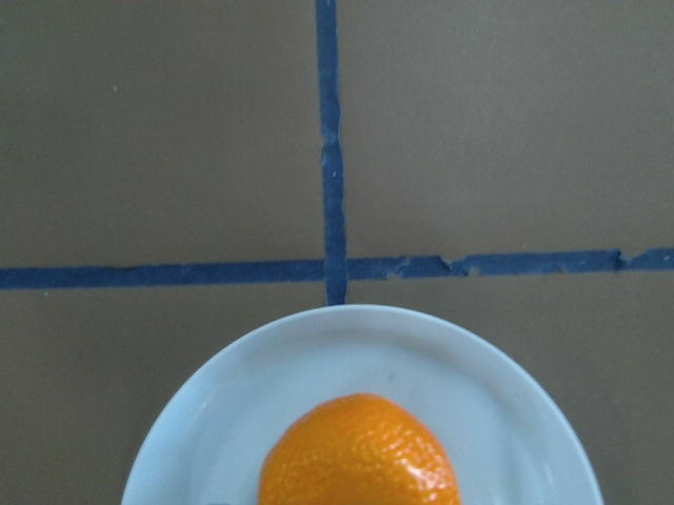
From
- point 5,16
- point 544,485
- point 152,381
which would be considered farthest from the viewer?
point 5,16

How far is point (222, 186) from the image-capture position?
9.01 inches

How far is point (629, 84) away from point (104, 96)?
25.1cm

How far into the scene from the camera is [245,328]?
21.9 cm

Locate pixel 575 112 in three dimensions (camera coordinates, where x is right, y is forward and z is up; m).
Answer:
(0.111, 0.228, 0.065)

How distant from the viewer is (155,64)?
0.784 feet

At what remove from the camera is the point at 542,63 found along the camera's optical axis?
23.2 cm

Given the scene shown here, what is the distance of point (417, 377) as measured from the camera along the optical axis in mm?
204

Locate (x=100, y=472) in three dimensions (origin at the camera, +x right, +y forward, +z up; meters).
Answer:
(-0.104, 0.212, -0.097)

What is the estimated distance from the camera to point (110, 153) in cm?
23.3

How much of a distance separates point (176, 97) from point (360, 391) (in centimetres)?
16.3

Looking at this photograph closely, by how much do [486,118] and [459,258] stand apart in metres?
0.068

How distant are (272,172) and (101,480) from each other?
6.15 inches

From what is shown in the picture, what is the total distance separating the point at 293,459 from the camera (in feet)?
0.591

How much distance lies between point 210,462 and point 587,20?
267 millimetres

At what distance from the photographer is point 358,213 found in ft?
0.737

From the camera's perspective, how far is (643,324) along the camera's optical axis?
0.695 ft

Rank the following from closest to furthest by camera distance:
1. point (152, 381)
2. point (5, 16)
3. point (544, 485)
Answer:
point (544, 485), point (152, 381), point (5, 16)

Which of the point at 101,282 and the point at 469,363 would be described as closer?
the point at 469,363

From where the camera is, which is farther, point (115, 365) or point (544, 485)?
point (115, 365)

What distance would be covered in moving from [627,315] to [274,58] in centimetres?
20.1

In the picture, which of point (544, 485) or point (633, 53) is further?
point (633, 53)

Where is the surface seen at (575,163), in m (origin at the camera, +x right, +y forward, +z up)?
(0.109, 0.224, 0.040)
